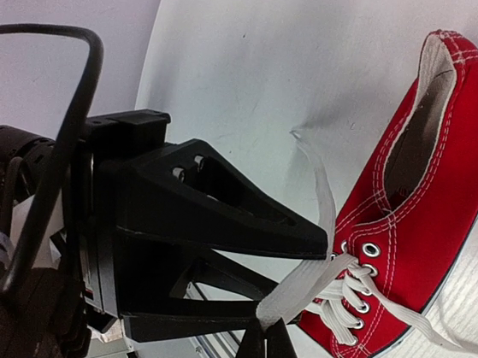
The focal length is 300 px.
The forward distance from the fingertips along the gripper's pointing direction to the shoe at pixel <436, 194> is 4 cm.
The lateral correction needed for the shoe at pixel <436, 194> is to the right.
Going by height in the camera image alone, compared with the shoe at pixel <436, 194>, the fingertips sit lower.
